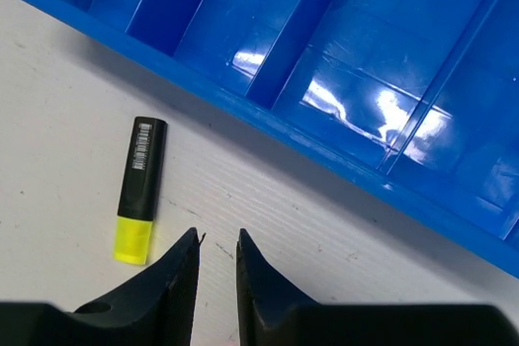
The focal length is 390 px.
Q1. Estimate the actual length of the yellow-capped highlighter.
1) 1.8 centimeters 2) 10.5 centimeters 3) 3.3 centimeters 4) 5.9 centimeters
A1. 2

Q2. How wide is the yellow-capped highlighter, for grasping purposes?
1) 4.4 centimeters 2) 7.5 centimeters 3) 12.7 centimeters 4) 2.6 centimeters
A2. 4

Q3. How far back from the lens is the blue tray?
1) 44.1 centimeters 2) 26.0 centimeters
A3. 2

